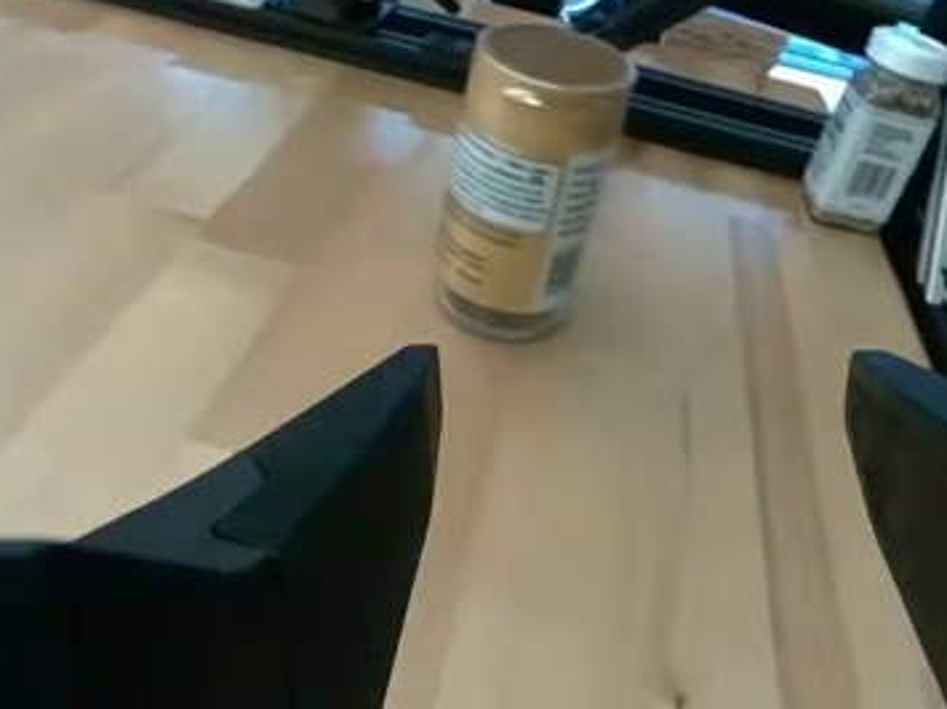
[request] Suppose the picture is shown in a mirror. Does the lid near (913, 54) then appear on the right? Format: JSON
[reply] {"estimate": "no"}
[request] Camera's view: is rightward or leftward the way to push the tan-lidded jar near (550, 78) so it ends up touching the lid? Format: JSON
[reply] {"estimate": "rightward"}
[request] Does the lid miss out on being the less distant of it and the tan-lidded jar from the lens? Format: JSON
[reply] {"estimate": "yes"}
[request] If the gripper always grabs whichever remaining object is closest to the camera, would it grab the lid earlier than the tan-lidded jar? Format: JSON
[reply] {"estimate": "no"}
